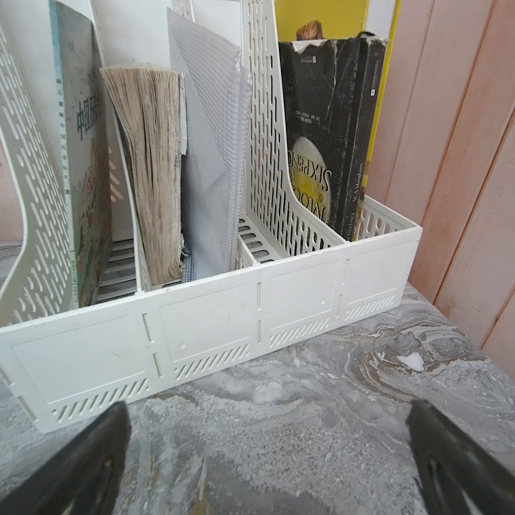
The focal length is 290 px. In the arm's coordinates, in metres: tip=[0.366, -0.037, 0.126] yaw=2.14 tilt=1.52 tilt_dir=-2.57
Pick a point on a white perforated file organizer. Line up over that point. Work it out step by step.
White perforated file organizer: at (207, 321)
Going straight down, the gripper lands: below the picture
Error right in the picture: about -0.049 m
Error up in the picture: about 0.100 m
Picture right, in the arm's axes = (cos(yaw), sin(yaw)) = (cos(2.14), sin(2.14)) = (-0.539, 0.842)
Picture up, in the arm's axes = (-sin(yaw), cos(yaw)) = (-0.842, -0.539)
Move = error right * picture right + error up * picture up = -0.049 * (-0.539, 0.842) + 0.100 * (-0.842, -0.539) = (-0.058, -0.095) m
New position = tip + move = (0.366, -0.037) + (-0.058, -0.095) = (0.308, -0.132) m
Length of the move = sqrt((-0.058)^2 + (-0.095)^2) = 0.111 m
Already lined up (within 0.02 m)? 0.111 >= 0.02, so no
